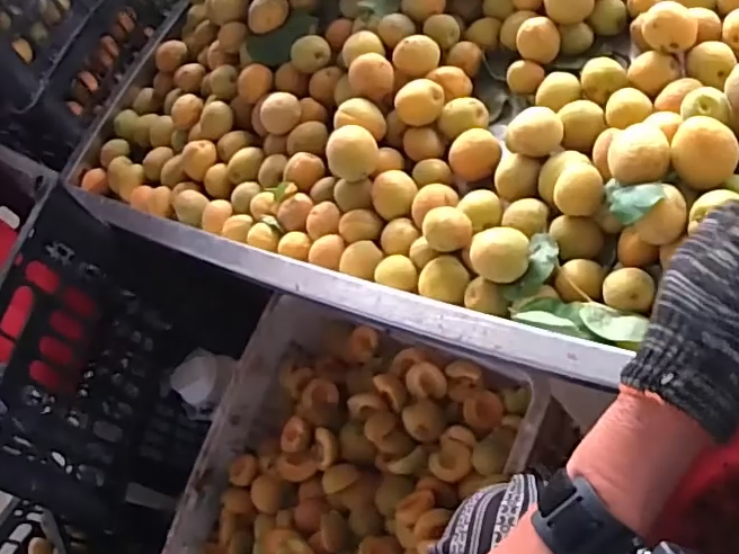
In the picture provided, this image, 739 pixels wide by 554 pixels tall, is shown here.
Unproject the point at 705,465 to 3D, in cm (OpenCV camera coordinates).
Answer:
(37.4, 22.6, 71.3)

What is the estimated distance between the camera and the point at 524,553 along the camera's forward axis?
31.7cm

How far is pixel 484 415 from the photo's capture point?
0.681 meters

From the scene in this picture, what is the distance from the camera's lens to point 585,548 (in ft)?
0.989

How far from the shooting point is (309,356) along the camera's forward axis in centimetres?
85.3

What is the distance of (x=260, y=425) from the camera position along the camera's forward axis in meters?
0.816

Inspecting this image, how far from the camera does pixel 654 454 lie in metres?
0.298

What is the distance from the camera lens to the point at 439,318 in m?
0.498

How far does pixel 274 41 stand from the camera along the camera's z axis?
2.439 feet

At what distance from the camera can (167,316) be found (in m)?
0.961
